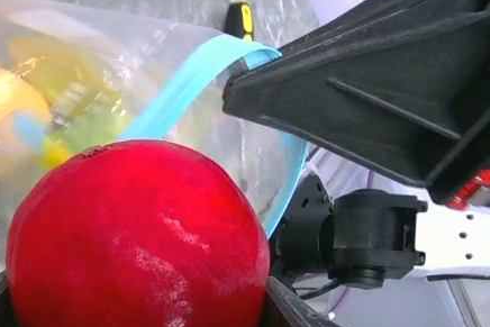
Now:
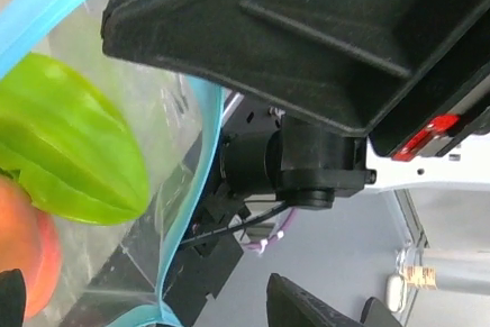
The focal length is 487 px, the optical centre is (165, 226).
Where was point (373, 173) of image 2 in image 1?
[422, 255]
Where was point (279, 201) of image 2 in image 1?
[331, 279]
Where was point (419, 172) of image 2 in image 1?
[468, 256]
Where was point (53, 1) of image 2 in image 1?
[178, 88]
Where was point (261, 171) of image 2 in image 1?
[314, 250]
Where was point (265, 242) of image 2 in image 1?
hidden
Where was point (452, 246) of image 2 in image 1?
out of view
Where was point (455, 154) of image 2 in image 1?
out of view
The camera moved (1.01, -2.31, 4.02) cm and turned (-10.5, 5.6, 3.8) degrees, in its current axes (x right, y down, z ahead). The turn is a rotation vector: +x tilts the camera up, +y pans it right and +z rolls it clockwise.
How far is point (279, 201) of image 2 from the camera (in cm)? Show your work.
In image 1: (331, 279)
Lens distortion: small
Without the rotation = (331, 279) rotated by (10.5, -5.6, -3.8) degrees = (279, 180)
Parallax in y = 180 − 201 = -21 px
Pixels from centre = 180 − 226 = -46 px
Depth = (focal length × move down − pixels from centre × move ahead) / parallax = (487 × (-2.31) − (-46) × 4.02) / (-21) = (-1124.97 − (-184.92)) / (-21) = -940.05 / (-21) = 44.8 cm
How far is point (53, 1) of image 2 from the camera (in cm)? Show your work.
In image 1: (178, 88)
Lens distortion: small
Without the rotation = (178, 88) rotated by (10.5, -5.6, -3.8) degrees = (116, -15)
Parallax in x = 116 − 53 = 63 px
Pixels from centre = 116 − 165 = -49 px
Depth = (focal length × move right − pixels from centre × move ahead) / parallax = (487 × 1.01 − (-49) × 4.02) / 63 = (491.87 − (-196.98)) / 63 = 688.85 / 63 = 10.9 cm
